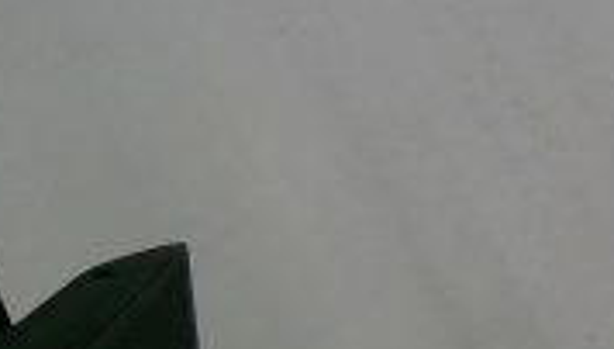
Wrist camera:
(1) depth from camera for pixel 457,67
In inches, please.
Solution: Roughly 11.2 inches from the viewpoint.
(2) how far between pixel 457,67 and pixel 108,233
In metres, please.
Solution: Around 0.144 metres, point to point.
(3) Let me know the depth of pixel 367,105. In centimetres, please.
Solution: 28.9 centimetres, roughly.
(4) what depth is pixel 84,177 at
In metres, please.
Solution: Its depth is about 0.307 metres.
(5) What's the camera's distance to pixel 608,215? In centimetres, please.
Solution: Close to 25.4 centimetres.
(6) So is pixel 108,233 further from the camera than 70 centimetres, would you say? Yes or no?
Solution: No
